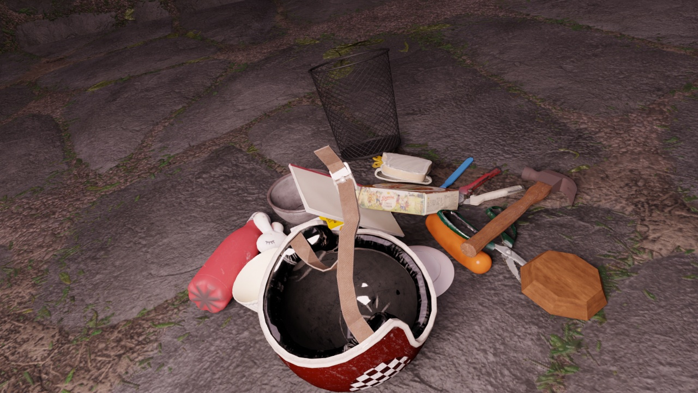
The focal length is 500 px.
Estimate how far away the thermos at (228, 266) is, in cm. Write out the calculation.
Edges: (268, 215), (198, 307)
Real size across the view ≈ 21.5 cm
Size in the image = sqrt((268 - 198)^2 + (307 - 215)^2) = 116 px
Distance from the camera = focal length * real size / size in the image = 500 * 21.5 / 116 = 92.7 cm
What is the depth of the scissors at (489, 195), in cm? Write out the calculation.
Edges: (459, 204), (521, 185)
Real size across the view ≈ 13.0 cm
Size in the image = sqrt((521 - 459)^2 + (204 - 185)^2) = 65 px
Distance from the camera = focal length * real size / size in the image = 500 * 13.0 / 65 = 100.0 cm
